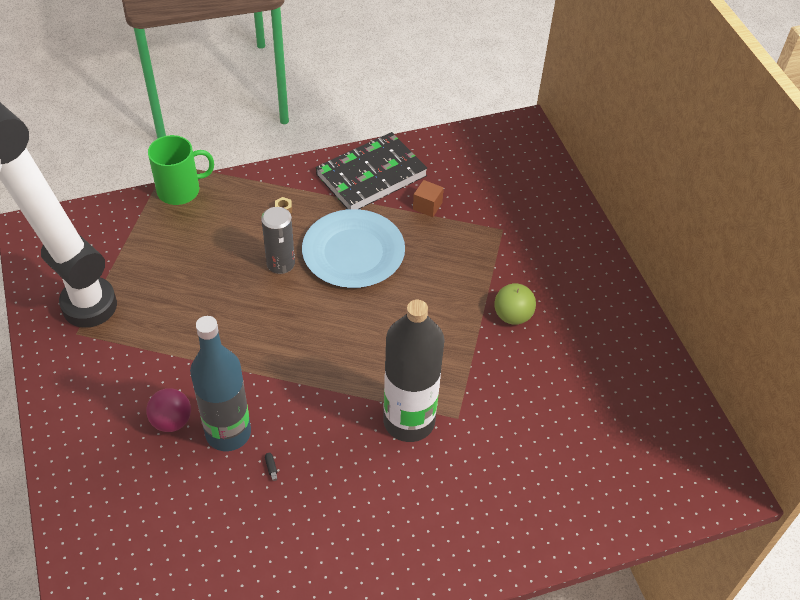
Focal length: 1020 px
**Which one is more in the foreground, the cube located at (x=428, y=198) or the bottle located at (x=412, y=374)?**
the bottle

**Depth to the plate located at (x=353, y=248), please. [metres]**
1.9 m

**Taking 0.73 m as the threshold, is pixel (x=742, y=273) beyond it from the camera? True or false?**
true

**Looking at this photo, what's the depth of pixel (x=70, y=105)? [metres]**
3.2 m

